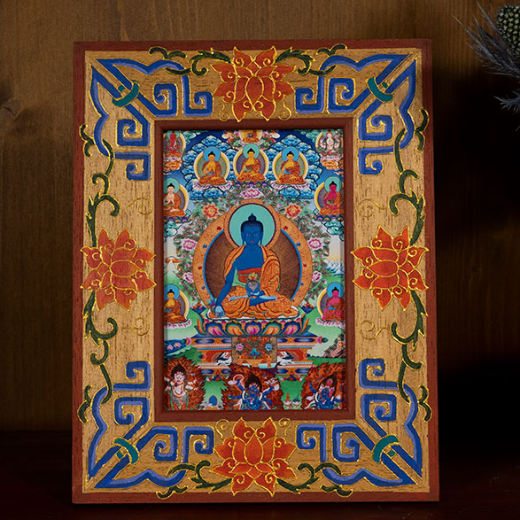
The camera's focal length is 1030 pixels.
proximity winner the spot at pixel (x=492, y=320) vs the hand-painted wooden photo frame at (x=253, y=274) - The hand-painted wooden photo frame at (x=253, y=274).
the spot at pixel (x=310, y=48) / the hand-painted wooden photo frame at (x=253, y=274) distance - 0.122m.
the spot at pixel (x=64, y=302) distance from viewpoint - 0.662m.
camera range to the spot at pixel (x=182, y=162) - 0.543m.
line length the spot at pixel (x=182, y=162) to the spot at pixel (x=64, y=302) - 0.165m.
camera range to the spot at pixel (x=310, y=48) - 0.539m.
